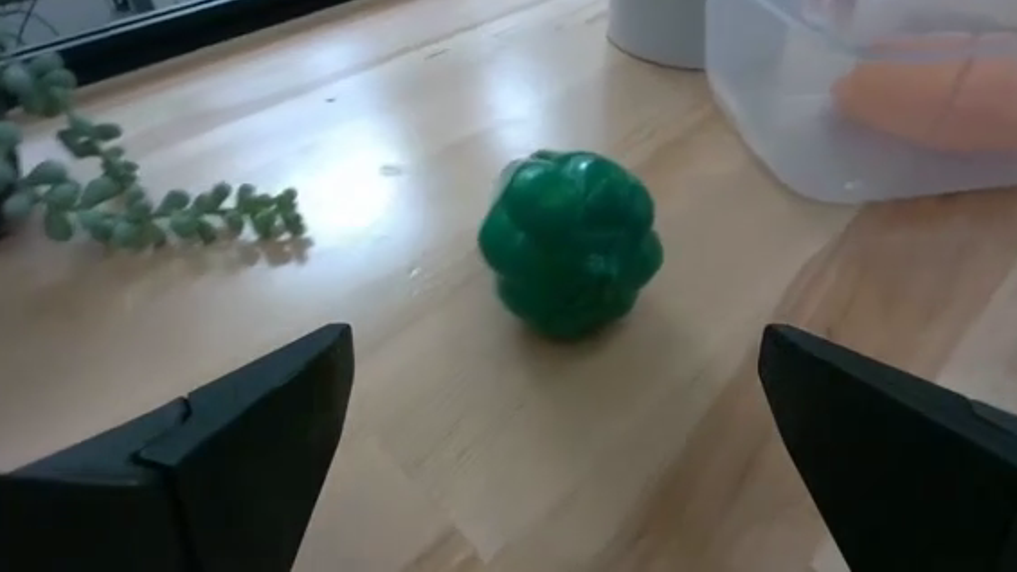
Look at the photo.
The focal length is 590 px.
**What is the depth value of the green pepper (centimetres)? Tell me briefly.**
14.0 cm or so.

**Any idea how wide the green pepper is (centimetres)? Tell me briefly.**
Close to 4.3 cm.

